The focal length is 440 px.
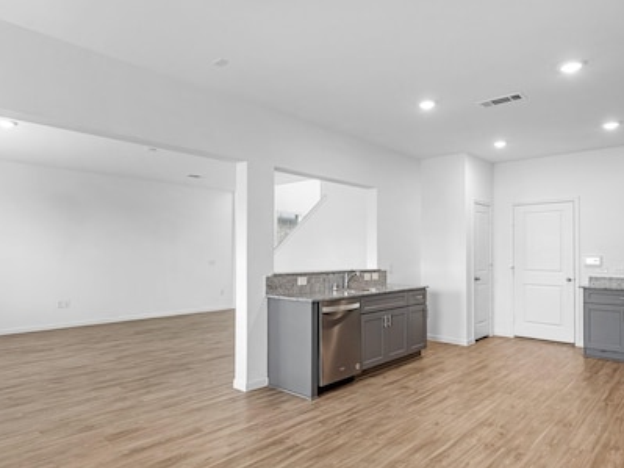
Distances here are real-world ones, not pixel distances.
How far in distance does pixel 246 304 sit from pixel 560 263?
4.81 meters

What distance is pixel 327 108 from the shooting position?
456 cm

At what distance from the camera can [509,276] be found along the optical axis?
693 cm

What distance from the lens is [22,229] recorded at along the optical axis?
7.53m

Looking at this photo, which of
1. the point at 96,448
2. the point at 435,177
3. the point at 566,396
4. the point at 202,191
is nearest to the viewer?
the point at 96,448

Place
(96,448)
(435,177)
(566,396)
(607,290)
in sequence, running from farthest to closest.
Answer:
(435,177) → (607,290) → (566,396) → (96,448)

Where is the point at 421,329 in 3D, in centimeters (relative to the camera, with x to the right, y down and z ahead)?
(140, 122, 558)

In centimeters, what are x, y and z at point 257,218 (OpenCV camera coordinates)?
(-54, -15, 442)

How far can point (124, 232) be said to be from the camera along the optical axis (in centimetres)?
879

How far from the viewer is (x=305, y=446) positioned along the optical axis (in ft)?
10.1

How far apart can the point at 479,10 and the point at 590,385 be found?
12.5 feet

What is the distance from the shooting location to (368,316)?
15.9ft

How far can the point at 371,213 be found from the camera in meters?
6.13

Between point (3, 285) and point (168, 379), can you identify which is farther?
point (3, 285)

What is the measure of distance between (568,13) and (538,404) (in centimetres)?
314

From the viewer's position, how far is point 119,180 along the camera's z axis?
876 centimetres

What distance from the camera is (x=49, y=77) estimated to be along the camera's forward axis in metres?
3.12

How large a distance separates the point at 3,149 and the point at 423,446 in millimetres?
6925

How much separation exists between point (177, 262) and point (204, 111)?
20.2ft

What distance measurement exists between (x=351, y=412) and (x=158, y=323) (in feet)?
18.9

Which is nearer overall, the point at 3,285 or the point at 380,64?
the point at 380,64

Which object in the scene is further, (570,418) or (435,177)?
(435,177)

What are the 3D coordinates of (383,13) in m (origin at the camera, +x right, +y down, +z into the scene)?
(0.45, -1.36, 2.75)
